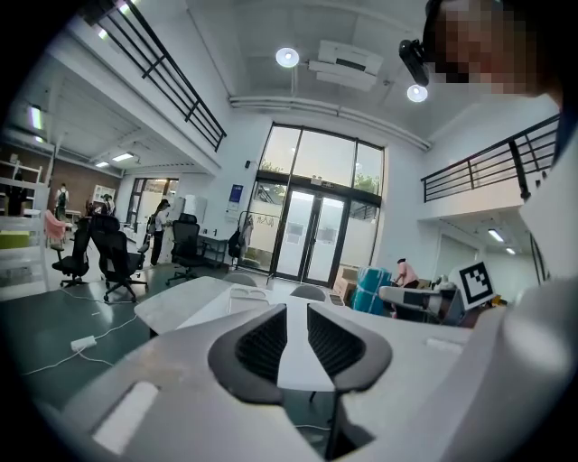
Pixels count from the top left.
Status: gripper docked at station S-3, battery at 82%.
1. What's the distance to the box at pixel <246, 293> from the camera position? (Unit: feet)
2.2
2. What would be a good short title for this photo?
Gripper's view of a bright workspace
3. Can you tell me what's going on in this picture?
A gripper reaches over a pale table in a bright, high-ceilinged workspace with office chairs, tall glass doors, upper-level railings and a few people in the background.
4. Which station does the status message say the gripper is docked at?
The gripper is docked at station S-3.
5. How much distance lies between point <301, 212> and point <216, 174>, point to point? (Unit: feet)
7.8
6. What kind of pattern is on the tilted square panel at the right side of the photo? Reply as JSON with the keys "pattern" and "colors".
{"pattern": "blocky square marker pattern", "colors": ["black", "white"]}
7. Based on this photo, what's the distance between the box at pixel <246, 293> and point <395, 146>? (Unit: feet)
15.7
